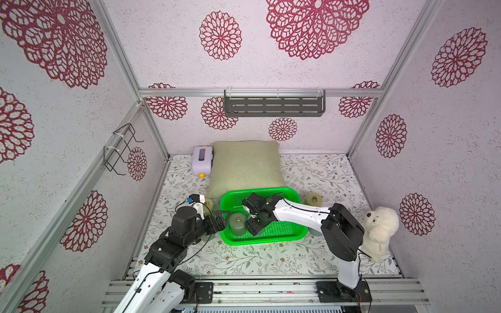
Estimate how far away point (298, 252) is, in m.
0.856
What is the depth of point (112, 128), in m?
0.791
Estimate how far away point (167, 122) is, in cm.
109.6
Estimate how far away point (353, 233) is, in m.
0.514
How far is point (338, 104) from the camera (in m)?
1.040
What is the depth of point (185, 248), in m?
0.536
